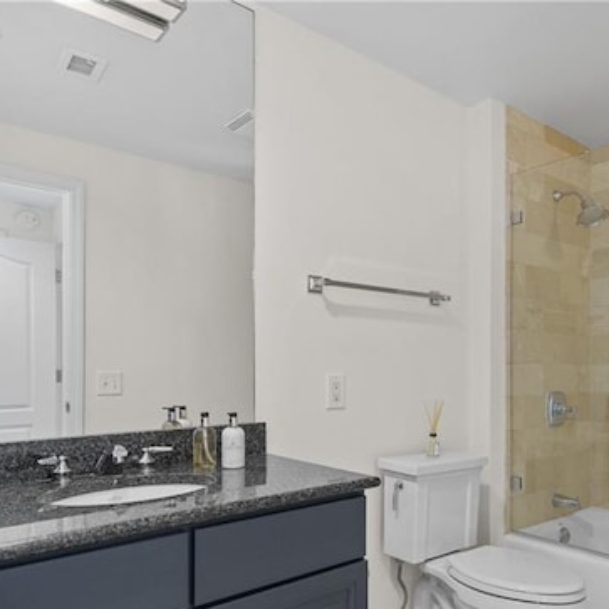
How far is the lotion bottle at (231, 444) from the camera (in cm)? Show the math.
Edges: (233, 412), (233, 469)
True span ~ 15.7 cm
Span in the image = 469 - 412 = 57 px
Focal length ~ 580 px
Distance = focal length * true span / span in the image = 580 * 15.7 / 57 = 159.8 cm
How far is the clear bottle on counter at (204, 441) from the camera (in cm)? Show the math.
Edges: (203, 411), (205, 470)
True span ~ 16.6 cm
Span in the image = sqrt((205 - 203)**2 + (470 - 411)**2) = 59 px
Distance = focal length * true span / span in the image = 580 * 16.6 / 59 = 163.2 cm
